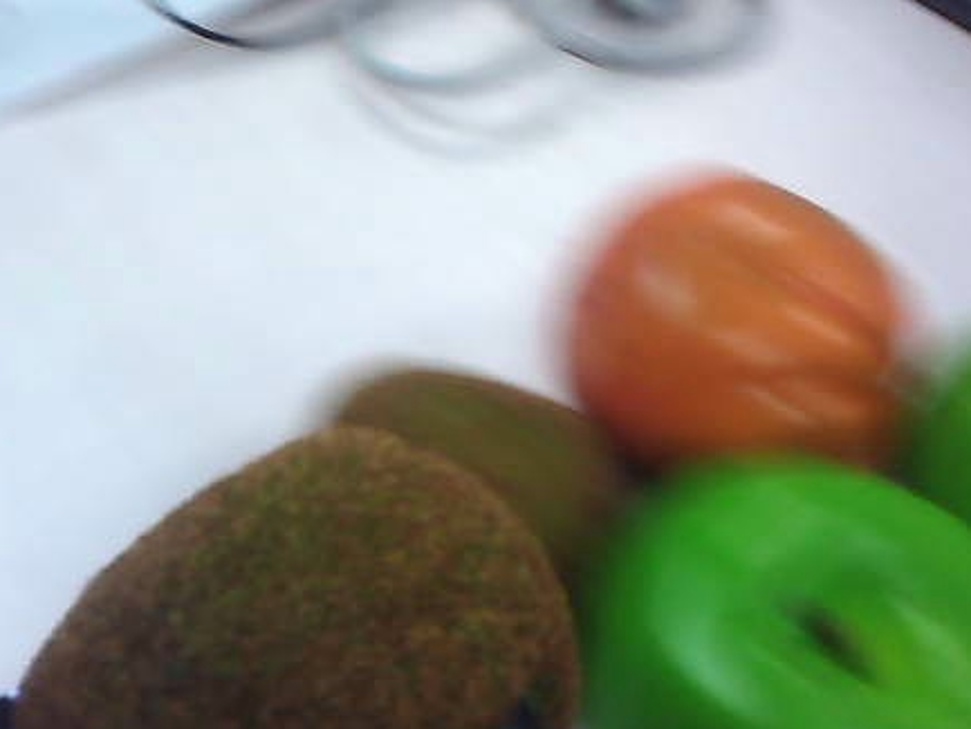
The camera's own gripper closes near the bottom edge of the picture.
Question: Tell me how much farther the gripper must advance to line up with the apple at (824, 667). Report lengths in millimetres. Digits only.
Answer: 47

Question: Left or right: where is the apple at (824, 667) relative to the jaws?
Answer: right

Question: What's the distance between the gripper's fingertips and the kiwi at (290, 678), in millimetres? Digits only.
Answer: 8

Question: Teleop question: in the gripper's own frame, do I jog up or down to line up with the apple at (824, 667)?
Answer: down

